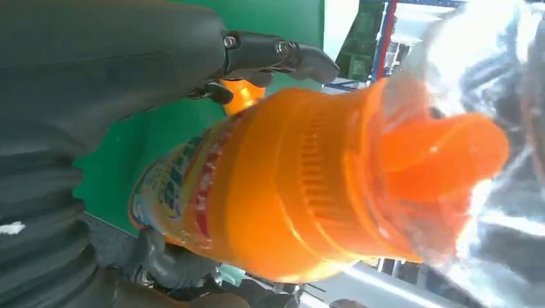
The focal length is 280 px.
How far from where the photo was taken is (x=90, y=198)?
0.293 metres

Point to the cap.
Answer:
[309,193]

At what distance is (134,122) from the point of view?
321 millimetres
